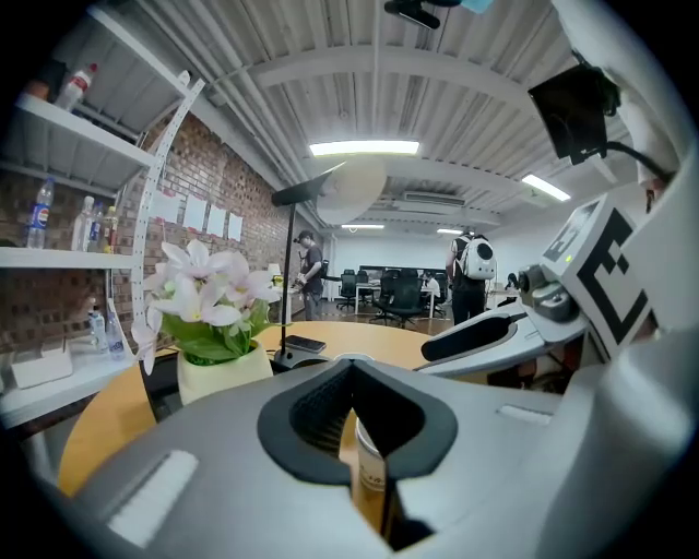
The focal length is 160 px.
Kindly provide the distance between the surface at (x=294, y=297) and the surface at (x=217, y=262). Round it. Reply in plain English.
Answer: Taking depth into account, the surface at (x=294, y=297) and the surface at (x=217, y=262) are 3.6 metres apart.
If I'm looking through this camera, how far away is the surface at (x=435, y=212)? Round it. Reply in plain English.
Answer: The surface at (x=435, y=212) has a depth from the camera of 3.5 metres.
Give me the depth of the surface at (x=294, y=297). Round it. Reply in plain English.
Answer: The camera sees the surface at (x=294, y=297) at a depth of 3.5 metres.
